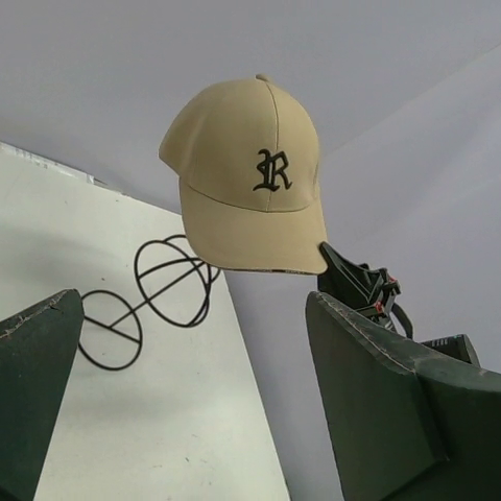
**Is the tan cap less than 0.15 metres away from the gripper tips or not?**
No.

**Range to the small dark embroidered logo?**
0.434 metres.

**Is the small dark embroidered logo found on the right side of the jaws from the camera's view?**
Yes.

